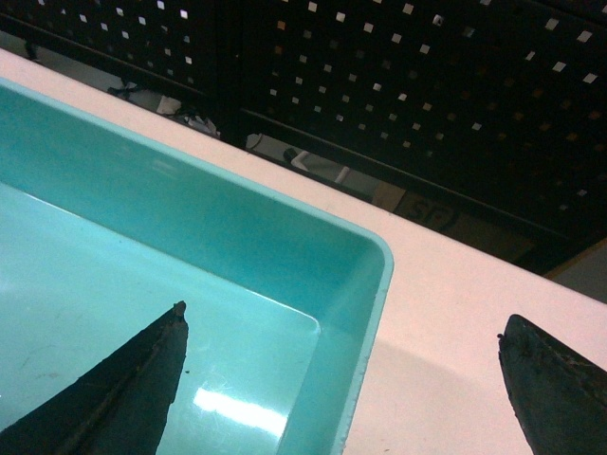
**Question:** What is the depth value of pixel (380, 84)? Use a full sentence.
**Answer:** Measured from the camera, pixel (380, 84) is 53.2 cm away.

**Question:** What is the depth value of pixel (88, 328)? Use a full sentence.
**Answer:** Measured from the camera, pixel (88, 328) is 22.5 cm away.

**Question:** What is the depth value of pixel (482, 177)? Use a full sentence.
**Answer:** Measured from the camera, pixel (482, 177) is 59.4 cm away.

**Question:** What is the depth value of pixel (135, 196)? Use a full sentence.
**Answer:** Measured from the camera, pixel (135, 196) is 21.3 cm away.

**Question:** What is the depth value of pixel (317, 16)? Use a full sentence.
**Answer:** Measured from the camera, pixel (317, 16) is 48.4 cm away.

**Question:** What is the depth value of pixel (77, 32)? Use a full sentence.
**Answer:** Measured from the camera, pixel (77, 32) is 64.3 cm away.

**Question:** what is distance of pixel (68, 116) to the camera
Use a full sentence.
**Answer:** The z-distance from the camera to pixel (68, 116) is 17.8 cm.

